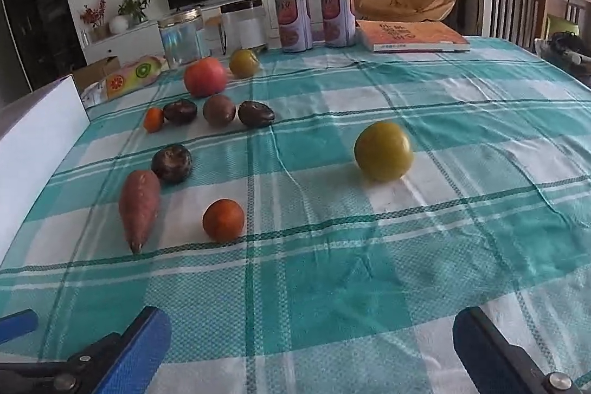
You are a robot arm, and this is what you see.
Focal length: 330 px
Is it true or false that the yellow-green fruit at <381, 152> lies on the side of the small orange at <225, 218> opposite the left?
True.
Pulled directly away from the camera, would the book lead the way ahead of the yellow-green fruit at <381, 152>?
Yes.
Making a collage where they overlap and the real depth order is kept, which of the yellow-green fruit at <381, 152> or the book goes behind?
The book.
Viewing this photo on a small screen that starts at the top and scrolls down, which of the book or the small orange at <225, 218> comes into view last?
The small orange.
If the camera image were flipped horizontally, on which side of the book would the small orange at <225, 218> appear, right or left?
Right.
